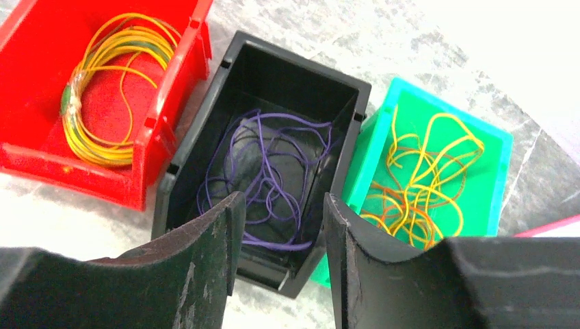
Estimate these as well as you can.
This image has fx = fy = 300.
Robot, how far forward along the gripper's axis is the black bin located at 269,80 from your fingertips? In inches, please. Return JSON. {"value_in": 6.0}
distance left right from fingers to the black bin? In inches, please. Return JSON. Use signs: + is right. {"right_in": -0.7}
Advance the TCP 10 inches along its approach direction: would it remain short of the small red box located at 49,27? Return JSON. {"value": false}
